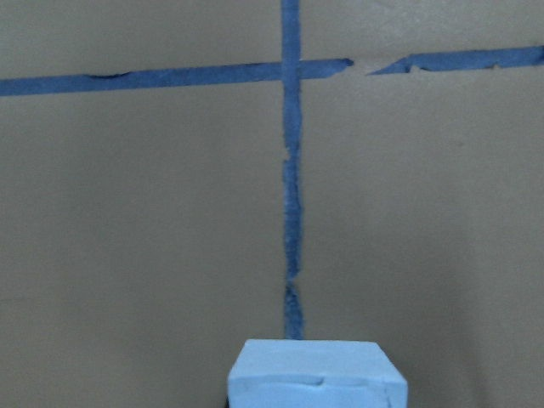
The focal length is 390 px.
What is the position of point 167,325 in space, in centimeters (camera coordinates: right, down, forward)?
(-5.2, 6.0, 19.1)

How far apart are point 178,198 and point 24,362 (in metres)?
0.11

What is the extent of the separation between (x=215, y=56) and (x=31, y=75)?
0.10 metres

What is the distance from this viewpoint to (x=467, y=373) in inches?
6.95

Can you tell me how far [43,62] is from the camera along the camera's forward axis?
21.8 cm

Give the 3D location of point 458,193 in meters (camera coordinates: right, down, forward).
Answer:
(0.089, -0.004, 0.188)

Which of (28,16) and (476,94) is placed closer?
(476,94)

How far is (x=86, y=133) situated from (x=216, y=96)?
0.238 ft

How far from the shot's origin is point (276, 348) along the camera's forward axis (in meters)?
0.16

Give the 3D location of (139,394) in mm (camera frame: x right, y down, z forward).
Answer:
(-64, 92, 188)

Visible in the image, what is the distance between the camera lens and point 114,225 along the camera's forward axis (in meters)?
0.20

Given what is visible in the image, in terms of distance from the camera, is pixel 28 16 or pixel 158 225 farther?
pixel 28 16

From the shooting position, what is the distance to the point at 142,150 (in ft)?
0.67

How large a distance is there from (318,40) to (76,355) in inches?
7.91

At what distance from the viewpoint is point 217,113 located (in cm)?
20.5

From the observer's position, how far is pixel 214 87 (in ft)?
0.68

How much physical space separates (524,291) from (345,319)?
0.08 meters

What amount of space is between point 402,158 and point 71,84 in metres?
0.18

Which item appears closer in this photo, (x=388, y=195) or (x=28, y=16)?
(x=388, y=195)

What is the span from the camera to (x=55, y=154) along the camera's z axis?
0.688ft

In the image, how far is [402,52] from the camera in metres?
0.20
